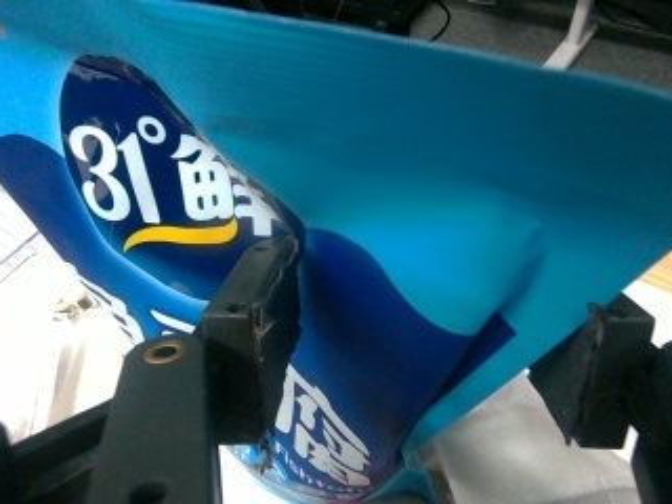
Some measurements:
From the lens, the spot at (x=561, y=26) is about 156 centimeters away.
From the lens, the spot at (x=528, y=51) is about 150 centimeters away.
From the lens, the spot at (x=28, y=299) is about 25 centimeters away.
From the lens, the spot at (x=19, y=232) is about 40 centimeters away.
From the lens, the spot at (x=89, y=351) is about 25 centimeters away.
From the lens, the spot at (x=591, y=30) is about 146 centimeters away.
